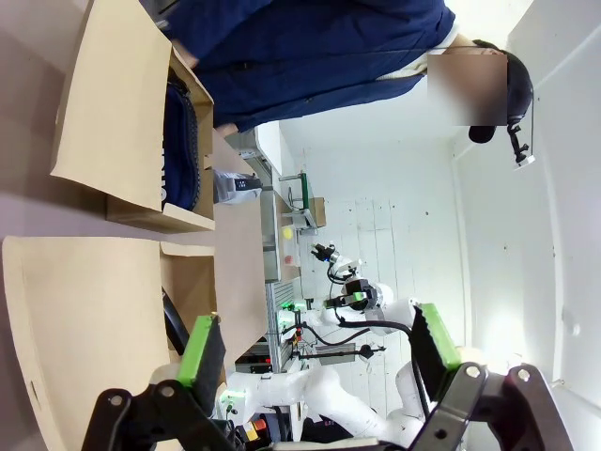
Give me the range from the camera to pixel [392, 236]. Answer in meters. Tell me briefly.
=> The depth of pixel [392, 236] is 3.522 meters.
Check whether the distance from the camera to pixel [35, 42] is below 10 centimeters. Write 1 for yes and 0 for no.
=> 0
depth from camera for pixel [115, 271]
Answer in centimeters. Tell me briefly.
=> Pixel [115, 271] lies at roughly 28.6 centimeters from the camera.
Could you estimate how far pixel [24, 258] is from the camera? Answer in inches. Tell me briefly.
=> The estimated depth of pixel [24, 258] from the camera is 7.8 inches.
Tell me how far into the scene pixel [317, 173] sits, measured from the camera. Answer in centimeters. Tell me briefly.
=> The z-distance from the camera to pixel [317, 173] is 370.1 centimeters.
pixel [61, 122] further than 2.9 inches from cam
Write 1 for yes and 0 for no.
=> 1
